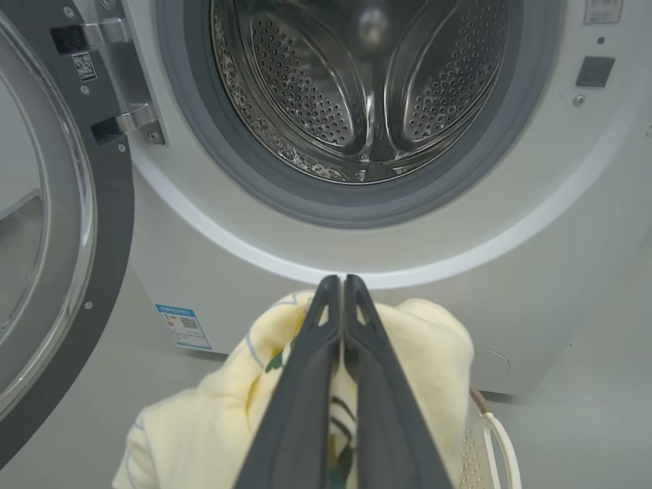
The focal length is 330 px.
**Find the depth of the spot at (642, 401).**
493 millimeters

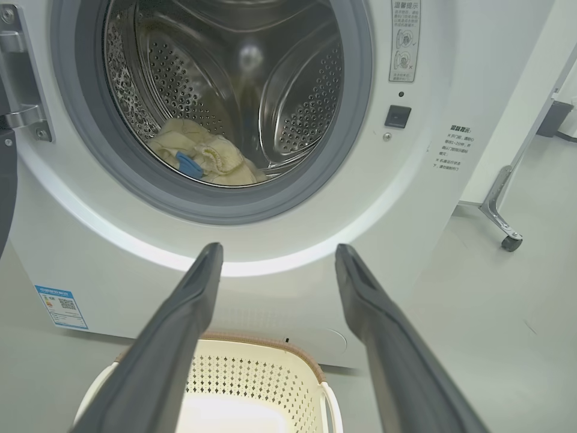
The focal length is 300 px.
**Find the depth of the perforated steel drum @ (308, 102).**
657 millimeters

